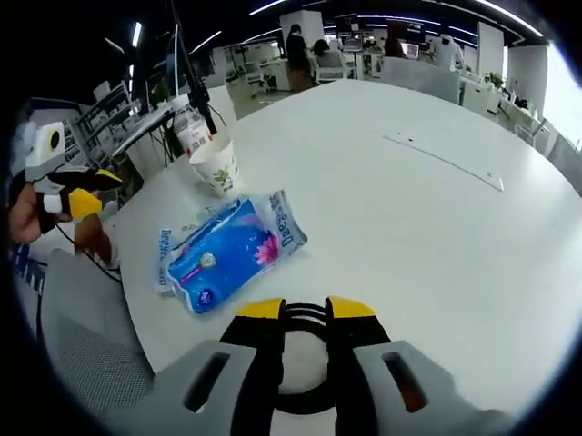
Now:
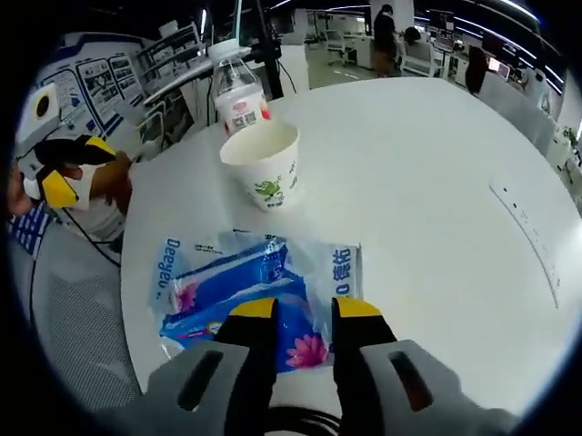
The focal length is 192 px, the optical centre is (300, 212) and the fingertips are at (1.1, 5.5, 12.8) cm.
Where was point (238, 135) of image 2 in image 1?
[198, 150]
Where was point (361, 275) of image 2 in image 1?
[288, 206]
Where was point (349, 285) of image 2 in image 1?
[282, 209]
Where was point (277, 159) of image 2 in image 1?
[224, 153]
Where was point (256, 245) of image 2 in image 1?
[222, 209]
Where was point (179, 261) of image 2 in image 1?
[172, 241]
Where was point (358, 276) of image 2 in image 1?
[287, 206]
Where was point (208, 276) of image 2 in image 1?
[195, 236]
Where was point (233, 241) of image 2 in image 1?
[206, 215]
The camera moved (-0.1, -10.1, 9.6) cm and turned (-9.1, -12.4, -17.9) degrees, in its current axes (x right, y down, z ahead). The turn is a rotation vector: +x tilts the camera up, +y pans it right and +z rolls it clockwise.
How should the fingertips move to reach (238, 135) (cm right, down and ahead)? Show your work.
In image 1: (198, 150)
Lens distortion: too large to triangulate
Depth by eye: about 17.4 cm
Right of the camera: about -6.1 cm
Down from the camera: about -7.7 cm
From the fingertips = (right, down, depth) - fingertips = (-6.1, -7.7, 17.4) - (1.1, 5.5, 12.8) = (-7.2, -13.2, 4.6) cm
Is that point where the fingertips would close? no
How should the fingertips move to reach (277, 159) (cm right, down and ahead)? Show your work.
In image 1: (224, 153)
Lens distortion: too large to triangulate
Depth by eye: about 14.8 cm
Right of the camera: about -1.8 cm
Down from the camera: about -4.3 cm
From the fingertips = (right, down, depth) - fingertips = (-1.8, -4.3, 14.8) - (1.1, 5.5, 12.8) = (-2.9, -9.8, 2.0) cm
Is that point where the fingertips would close? no
